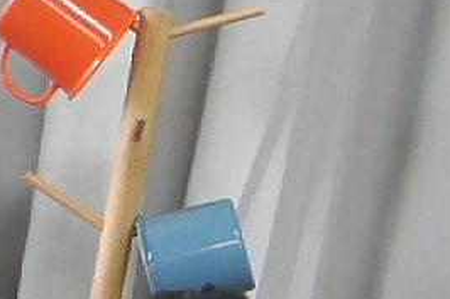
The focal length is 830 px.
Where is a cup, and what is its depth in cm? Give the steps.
Location: (60, 21)
Opposite edges: (7, 2), (95, 68)
Size in the image = sqrt((95 - 7)^2 + (68 - 2)^2) = 110 px
Physical size: about 6.7 cm
Depth = focal length * physical size / size in the image = 830 * 6.7 / 110 = 50.6 cm
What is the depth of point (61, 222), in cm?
72.8
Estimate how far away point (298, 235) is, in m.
0.720
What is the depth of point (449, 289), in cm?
70.3
